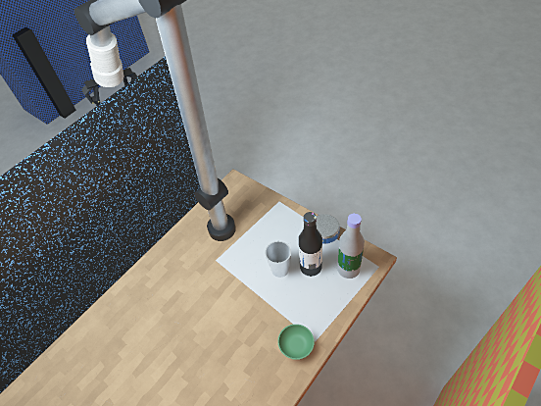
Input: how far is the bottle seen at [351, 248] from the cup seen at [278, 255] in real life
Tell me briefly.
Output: approx 22.0 centimetres
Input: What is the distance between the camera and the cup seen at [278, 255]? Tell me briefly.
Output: 120.1 centimetres, roughly.
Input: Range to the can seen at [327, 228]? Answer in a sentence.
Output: The camera is 124.3 centimetres from the can seen at [327, 228].
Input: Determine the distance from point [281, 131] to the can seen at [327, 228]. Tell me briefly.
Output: About 135.6 centimetres apart.
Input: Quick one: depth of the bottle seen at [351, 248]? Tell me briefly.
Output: Roughly 106.7 centimetres from the viewpoint.
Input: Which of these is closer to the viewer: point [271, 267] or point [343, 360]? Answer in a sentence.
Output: Point [271, 267] is the nearer one.
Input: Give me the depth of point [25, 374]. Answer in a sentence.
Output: That's 108.7 centimetres.
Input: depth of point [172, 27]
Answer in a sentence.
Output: That's 75.2 centimetres.
